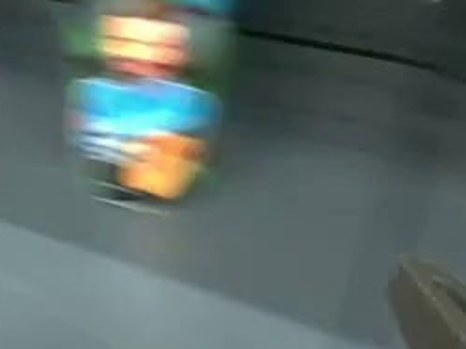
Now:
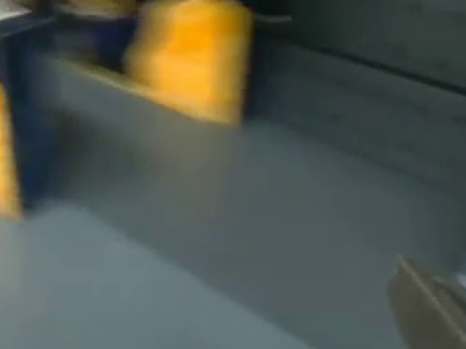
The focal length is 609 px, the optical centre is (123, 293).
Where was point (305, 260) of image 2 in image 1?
out of view
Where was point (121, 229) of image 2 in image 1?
out of view
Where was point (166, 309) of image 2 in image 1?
out of view
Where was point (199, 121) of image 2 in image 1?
out of view
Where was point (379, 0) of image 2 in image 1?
out of view
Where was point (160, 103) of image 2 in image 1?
out of view
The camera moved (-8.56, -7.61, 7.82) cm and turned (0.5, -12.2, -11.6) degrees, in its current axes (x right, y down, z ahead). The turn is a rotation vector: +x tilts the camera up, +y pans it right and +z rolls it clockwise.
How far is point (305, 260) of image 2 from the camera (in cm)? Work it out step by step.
Same point in image 1: out of view, so can't triangulate
Depth: about 31.0 cm
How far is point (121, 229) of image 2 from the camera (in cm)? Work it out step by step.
Same point in image 1: out of view, so can't triangulate
Depth: about 33.0 cm
